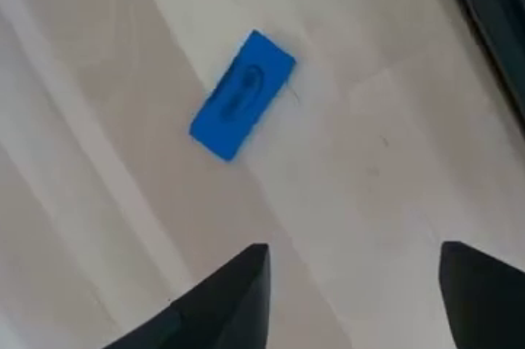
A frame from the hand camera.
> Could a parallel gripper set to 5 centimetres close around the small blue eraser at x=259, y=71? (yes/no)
Yes.
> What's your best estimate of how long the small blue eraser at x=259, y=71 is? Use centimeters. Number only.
4.7
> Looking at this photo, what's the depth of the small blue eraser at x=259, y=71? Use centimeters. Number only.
17.8
